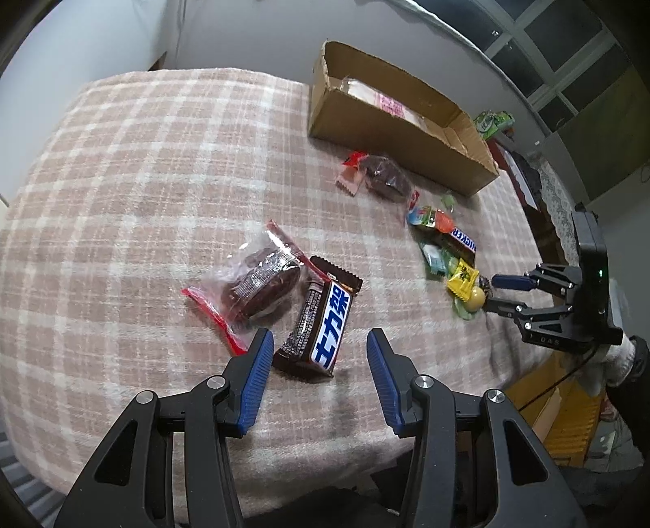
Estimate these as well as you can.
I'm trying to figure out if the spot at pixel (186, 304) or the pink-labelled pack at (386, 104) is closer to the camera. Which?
The spot at pixel (186, 304).
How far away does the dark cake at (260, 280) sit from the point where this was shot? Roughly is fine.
14 cm.
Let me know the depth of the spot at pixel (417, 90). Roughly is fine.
29 cm.
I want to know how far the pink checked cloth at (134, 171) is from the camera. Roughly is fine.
15 cm.
